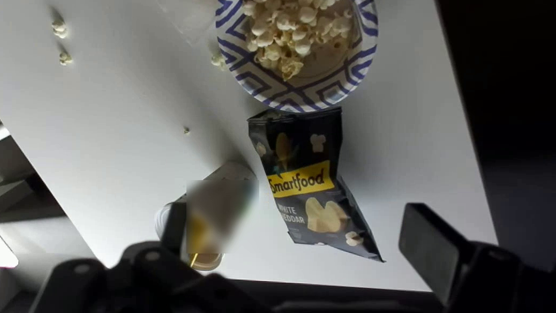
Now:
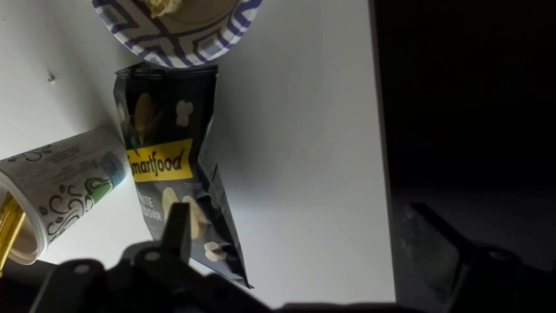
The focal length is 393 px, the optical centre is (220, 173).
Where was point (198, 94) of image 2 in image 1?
[328, 128]
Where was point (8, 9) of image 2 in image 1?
[148, 86]
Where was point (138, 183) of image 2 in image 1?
[279, 198]
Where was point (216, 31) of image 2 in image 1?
[336, 83]
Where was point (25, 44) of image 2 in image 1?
[162, 109]
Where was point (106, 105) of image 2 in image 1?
[238, 144]
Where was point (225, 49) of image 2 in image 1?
[346, 95]
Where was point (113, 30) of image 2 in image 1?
[254, 93]
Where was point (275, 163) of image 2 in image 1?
[385, 165]
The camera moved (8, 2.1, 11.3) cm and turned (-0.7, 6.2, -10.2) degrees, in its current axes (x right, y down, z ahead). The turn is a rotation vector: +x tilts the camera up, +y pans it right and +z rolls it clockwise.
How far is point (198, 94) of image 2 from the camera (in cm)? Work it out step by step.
Same point in image 1: (328, 128)
Lens distortion: small
With the camera's turn undone = (328, 128) rotated by (0.7, -6.2, 10.2) degrees = (290, 140)
Disparity in x = 290 - 198 = 92 px
Pixels from centre = 290 - 220 = 70 px
Depth = (focal length × move right - pixels from centre × move ahead) / disparity = (393 × 8 - 70 × 11.3) / 92 = (3144 - 791) / 92 = 2353 / 92 = 25.6 cm
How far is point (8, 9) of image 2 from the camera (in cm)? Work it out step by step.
Same point in image 1: (148, 86)
Lens distortion: small
With the camera's turn undone = (148, 86) rotated by (0.7, -6.2, 10.2) degrees = (121, 63)
Disparity in x = 121 - 8 = 113 px
Pixels from centre = 121 - 220 = -99 px
Depth = (focal length × move right - pixels from centre × move ahead) / disparity = (393 × 8 - (-99) × 11.3) / 113 = (3144 - (-1118.7)) / 113 = 4262.7 / 113 = 37.7 cm
